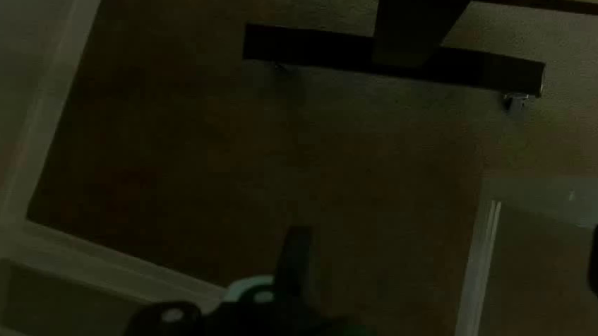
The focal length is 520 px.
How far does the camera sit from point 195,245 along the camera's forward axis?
4.035 feet

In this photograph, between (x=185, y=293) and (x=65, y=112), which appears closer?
(x=185, y=293)

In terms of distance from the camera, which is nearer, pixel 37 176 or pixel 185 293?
pixel 185 293

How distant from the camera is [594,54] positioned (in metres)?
1.096

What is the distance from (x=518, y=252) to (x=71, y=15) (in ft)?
3.633

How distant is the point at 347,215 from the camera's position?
3.858 ft

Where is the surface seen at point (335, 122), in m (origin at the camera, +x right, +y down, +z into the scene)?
(0.083, -0.103, 1.172)

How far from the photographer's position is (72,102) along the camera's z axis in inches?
49.89

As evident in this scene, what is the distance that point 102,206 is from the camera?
1.257 meters

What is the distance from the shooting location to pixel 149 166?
124.0 centimetres

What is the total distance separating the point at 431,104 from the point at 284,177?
1.223 ft

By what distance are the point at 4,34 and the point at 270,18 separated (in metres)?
0.516

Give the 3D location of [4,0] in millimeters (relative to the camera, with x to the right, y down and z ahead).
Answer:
(-535, -307, 1023)

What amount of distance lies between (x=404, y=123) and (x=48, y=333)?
77.6 centimetres

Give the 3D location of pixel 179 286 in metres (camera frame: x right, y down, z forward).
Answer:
(-0.242, 0.246, 1.098)

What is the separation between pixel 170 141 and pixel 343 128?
399 millimetres

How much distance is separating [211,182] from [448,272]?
58.1cm

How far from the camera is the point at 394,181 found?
115.7cm

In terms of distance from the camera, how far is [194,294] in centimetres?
111.4

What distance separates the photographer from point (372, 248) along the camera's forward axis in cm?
117.2
